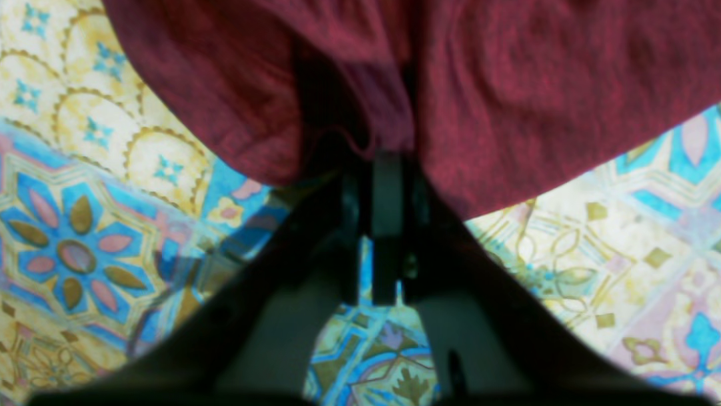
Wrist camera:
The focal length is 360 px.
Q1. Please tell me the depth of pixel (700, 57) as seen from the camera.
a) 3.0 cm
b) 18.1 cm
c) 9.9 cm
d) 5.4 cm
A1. c

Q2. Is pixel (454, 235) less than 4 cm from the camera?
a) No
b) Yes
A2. a

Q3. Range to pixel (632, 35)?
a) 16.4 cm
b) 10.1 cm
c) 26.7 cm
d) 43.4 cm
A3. b

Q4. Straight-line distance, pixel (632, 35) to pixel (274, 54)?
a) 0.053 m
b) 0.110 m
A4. b

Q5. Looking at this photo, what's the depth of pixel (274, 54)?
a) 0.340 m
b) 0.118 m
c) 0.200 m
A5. b

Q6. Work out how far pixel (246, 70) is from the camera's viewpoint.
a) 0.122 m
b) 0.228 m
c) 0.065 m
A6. a

